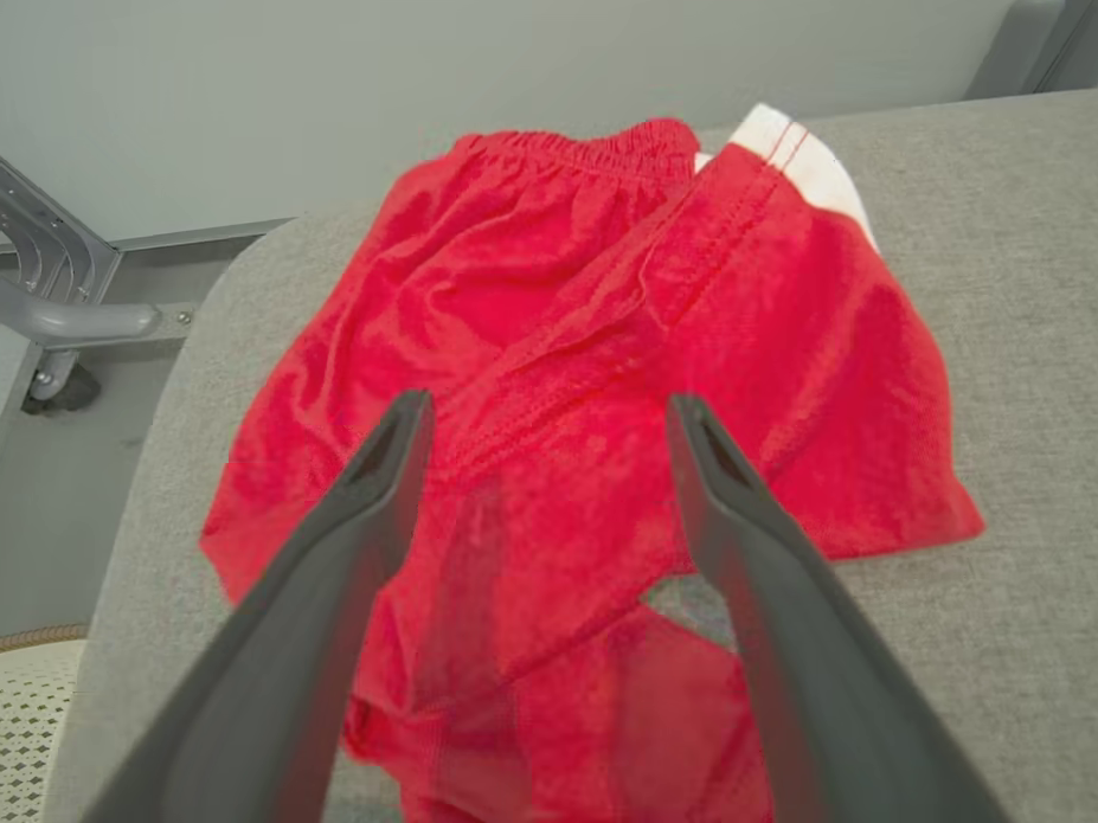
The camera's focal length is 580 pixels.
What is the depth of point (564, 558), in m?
0.127
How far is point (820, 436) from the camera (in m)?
0.134
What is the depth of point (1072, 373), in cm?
15.3
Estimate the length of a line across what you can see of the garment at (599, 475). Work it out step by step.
True span ≈ 18.1 cm
Opposite edges: (385, 767), (834, 158)
Span in the image = √((834 - 385)² + (767 - 158)²) = 757 px
